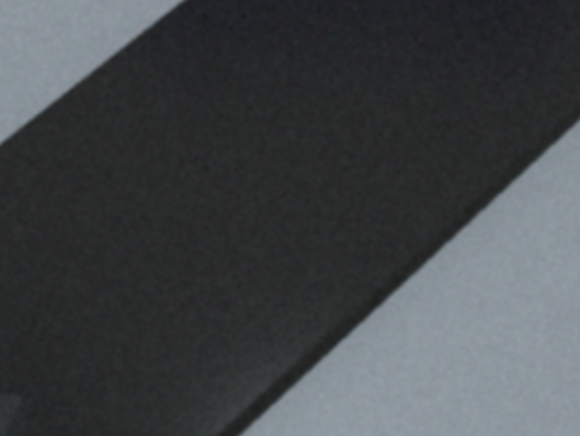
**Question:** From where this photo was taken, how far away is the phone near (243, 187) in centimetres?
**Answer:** Close to 19.2 centimeters.

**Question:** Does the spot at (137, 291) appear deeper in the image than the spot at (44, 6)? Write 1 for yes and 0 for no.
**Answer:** 0

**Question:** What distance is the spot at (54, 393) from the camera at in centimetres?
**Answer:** Its depth is about 18.0 centimeters.

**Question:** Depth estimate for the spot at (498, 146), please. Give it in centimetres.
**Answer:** Approximately 19.3 centimeters.

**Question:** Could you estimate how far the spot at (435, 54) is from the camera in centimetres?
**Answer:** Estimated at 20.1 centimeters.

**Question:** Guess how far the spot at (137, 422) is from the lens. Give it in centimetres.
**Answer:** About 17.8 centimeters.

